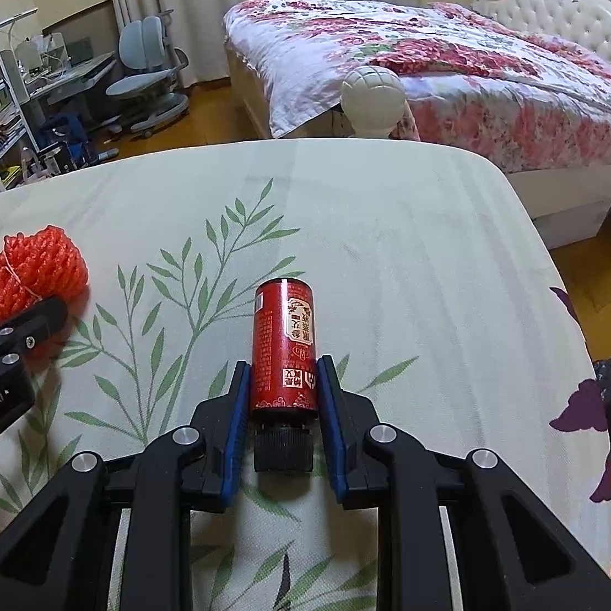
Operator: Work out how far the red bottle is from the camera's viewpoint. Measure in inches. Answer in JSON.
Robot: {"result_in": 4.1}
Operator: Measure the width of the red bottle from the image. Measure in inches. Answer in JSON.
Robot: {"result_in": 0.8}
